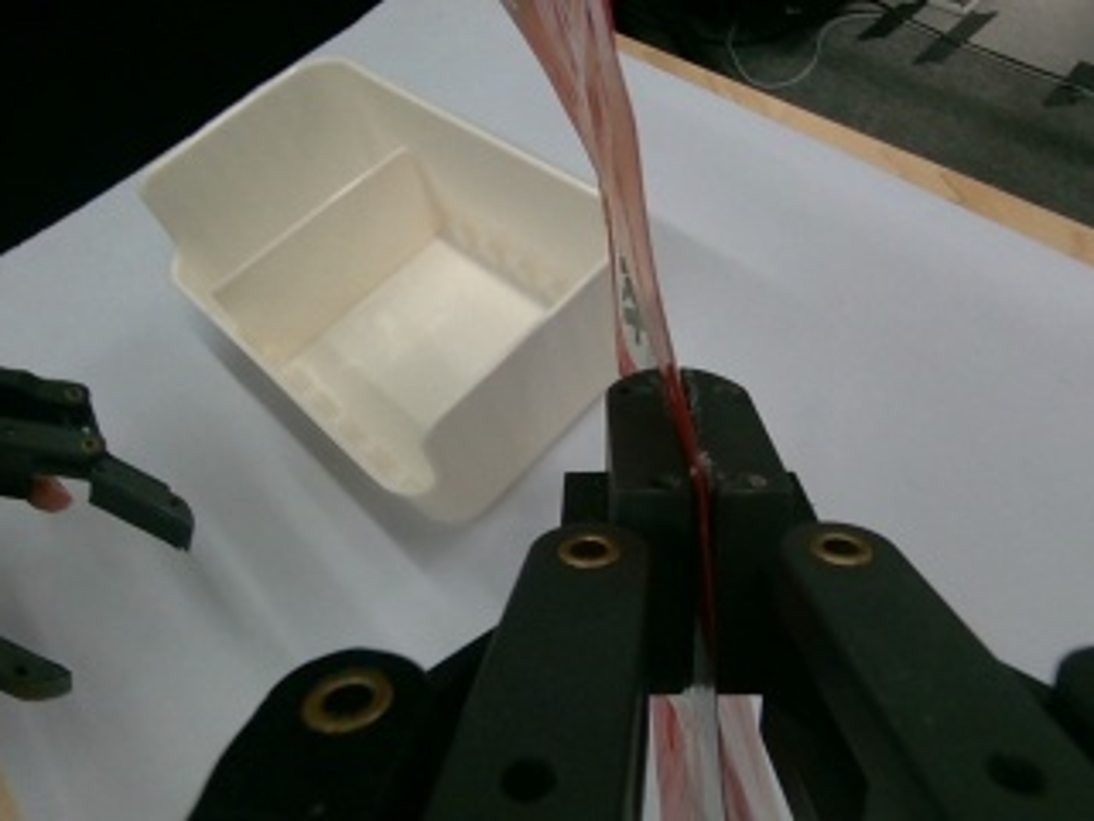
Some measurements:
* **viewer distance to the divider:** 15.0in.
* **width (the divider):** 2.0in.
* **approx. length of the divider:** 4.8in.
